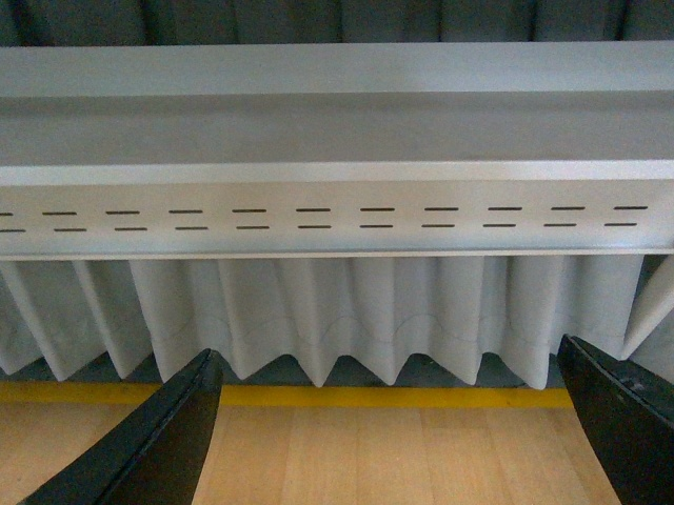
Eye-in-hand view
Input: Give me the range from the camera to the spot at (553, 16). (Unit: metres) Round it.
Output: 0.51 m
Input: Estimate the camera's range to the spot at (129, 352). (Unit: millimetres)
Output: 751 mm
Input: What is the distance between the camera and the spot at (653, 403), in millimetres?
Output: 72 mm
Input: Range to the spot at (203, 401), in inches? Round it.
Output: 3 in
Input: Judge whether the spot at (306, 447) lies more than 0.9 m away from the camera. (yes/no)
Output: no
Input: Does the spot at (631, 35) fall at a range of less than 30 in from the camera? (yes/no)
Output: yes
